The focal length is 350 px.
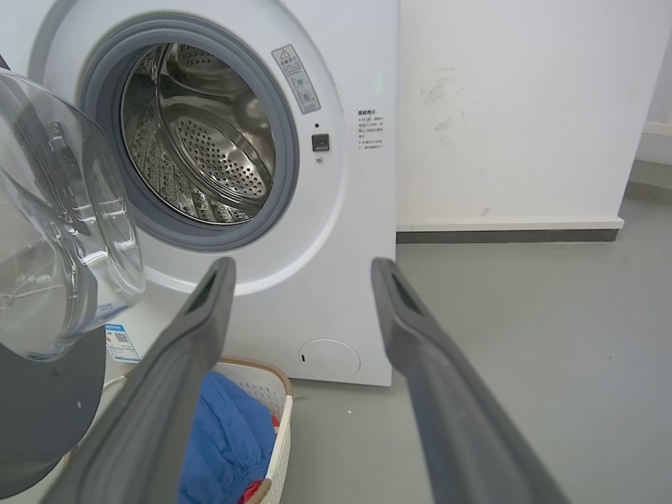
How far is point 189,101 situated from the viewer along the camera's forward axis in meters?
0.808

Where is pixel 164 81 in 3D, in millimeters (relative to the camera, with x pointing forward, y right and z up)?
(791, -420, 419)

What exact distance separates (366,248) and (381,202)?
0.242ft

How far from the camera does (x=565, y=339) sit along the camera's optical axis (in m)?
0.787

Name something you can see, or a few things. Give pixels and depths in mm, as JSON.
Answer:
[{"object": "white washing machine", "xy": [341, 232], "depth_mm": 498}, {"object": "white woven basket", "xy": [264, 391], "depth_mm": 578}]

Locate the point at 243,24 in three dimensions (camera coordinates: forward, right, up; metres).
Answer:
(0.390, -0.108, 0.270)

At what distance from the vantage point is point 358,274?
53.4 cm

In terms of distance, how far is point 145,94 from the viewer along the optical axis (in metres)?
0.728

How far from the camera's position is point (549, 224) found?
1.090m

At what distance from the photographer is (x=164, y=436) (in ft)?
0.200

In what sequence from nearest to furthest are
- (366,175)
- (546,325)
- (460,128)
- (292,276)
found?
(366,175)
(292,276)
(546,325)
(460,128)

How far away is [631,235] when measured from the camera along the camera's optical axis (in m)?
1.124

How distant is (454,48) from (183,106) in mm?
696

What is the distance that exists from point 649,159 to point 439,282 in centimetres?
97.9

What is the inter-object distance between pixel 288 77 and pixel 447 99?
0.666m

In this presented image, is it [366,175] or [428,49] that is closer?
[366,175]

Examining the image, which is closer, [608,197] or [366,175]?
[366,175]

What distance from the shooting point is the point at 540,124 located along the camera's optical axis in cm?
95.7
